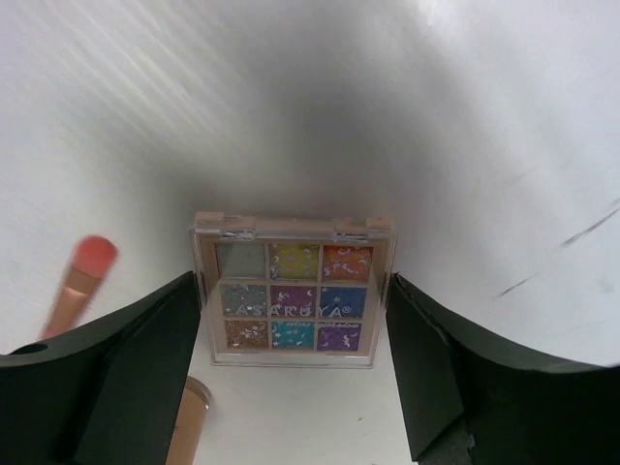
How far is point (255, 157) from point (25, 356)?
Options: 3.5 inches | 1.8 inches | 2.5 inches | 5.0 inches
Answer: 3.5 inches
Tell me how far into the scene point (551, 22) sits, measured from the camera.
Options: 4.3 inches | 2.2 inches
Answer: 4.3 inches
What's the range from the camera to point (128, 130)?
Options: 2.4 inches | 1.1 inches | 5.1 inches
Answer: 5.1 inches
What is the Euclidean distance between point (128, 130) and point (551, 22)?
Options: 5.4 inches | 9.5 inches
Answer: 5.4 inches
Point (51, 307) closer than 3 inches to the lens?
Options: Yes | No
Answer: No
If you measured straight from point (116, 410) to point (219, 429) with a ruler, what would you get?
Options: 3.7 inches | 6.7 inches
Answer: 6.7 inches
